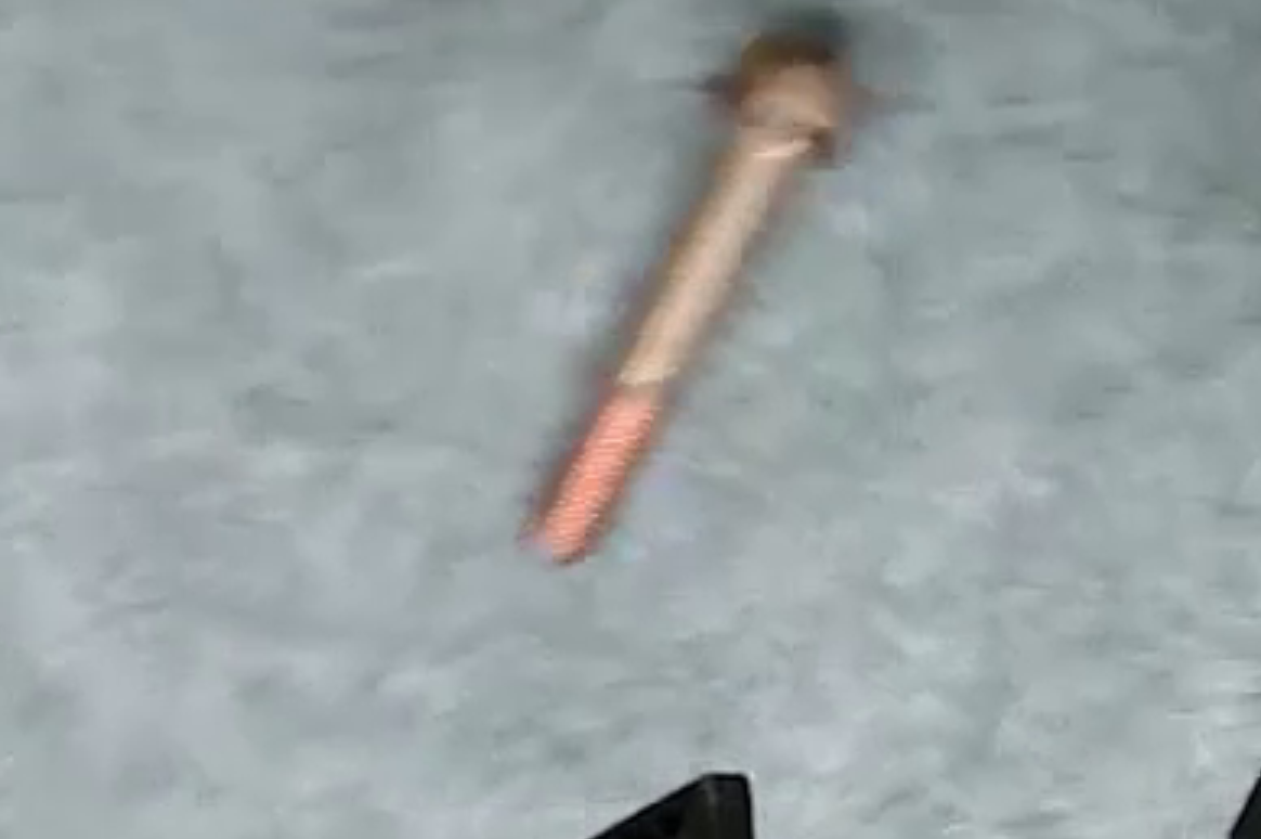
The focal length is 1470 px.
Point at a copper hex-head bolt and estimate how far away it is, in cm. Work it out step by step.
Pixel: (791, 92)
Endpoints: (594, 543), (811, 38)
Apparent size = sqrt((811 - 594)**2 + (543 - 38)**2) = 550 px
True size ~ 8.0 cm
Depth = focal length * true size / apparent size = 1470 * 8.0 / 550 = 21.4 cm
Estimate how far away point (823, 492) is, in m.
0.22
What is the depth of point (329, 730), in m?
0.24
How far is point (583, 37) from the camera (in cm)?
19.5
